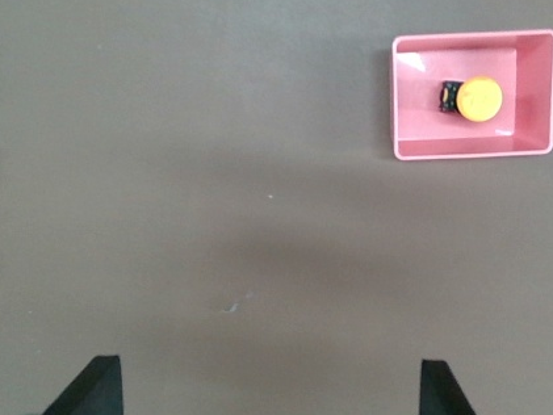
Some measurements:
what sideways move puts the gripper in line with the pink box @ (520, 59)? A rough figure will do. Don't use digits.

right: twenty-two centimetres

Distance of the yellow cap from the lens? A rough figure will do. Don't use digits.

forty-four centimetres

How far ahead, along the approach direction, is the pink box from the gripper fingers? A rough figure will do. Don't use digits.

thirty-five centimetres

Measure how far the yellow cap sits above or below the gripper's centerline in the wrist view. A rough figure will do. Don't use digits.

up: eleven centimetres

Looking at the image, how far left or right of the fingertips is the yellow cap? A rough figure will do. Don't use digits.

right: sixteen centimetres

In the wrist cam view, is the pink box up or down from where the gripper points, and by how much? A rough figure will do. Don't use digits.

up: fifteen centimetres

